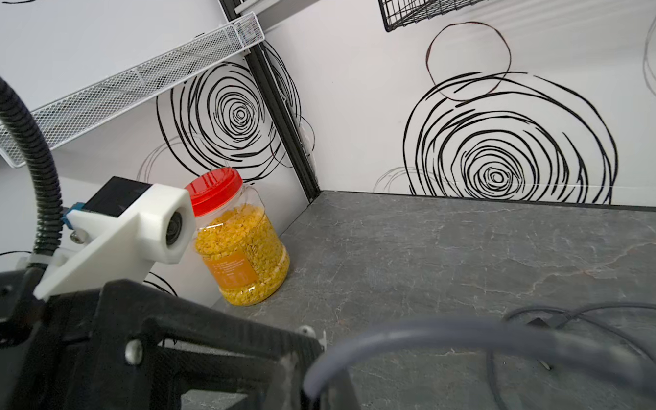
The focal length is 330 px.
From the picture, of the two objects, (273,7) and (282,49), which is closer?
(273,7)

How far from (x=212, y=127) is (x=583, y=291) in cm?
64.2

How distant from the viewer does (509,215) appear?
516 millimetres

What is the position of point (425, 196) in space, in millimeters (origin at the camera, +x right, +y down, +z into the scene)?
(196, -18, 685)

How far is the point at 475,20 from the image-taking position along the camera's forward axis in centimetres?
46.9

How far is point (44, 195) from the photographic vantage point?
14.7cm

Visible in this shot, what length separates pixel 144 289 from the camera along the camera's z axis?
0.115m

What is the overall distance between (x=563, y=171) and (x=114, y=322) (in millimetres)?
590

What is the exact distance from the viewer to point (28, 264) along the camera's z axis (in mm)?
144

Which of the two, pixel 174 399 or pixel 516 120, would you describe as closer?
pixel 174 399

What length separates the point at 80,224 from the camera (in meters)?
0.154

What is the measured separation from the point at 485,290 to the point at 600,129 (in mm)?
258

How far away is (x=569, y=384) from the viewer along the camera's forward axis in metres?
0.322

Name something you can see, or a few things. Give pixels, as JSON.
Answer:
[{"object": "grey cable", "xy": [459, 332]}]

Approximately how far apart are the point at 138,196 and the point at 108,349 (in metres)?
0.088

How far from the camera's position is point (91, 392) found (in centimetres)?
9.0

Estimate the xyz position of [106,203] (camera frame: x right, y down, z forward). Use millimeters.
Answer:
(-114, -1, 162)

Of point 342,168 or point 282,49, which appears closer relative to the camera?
point 282,49
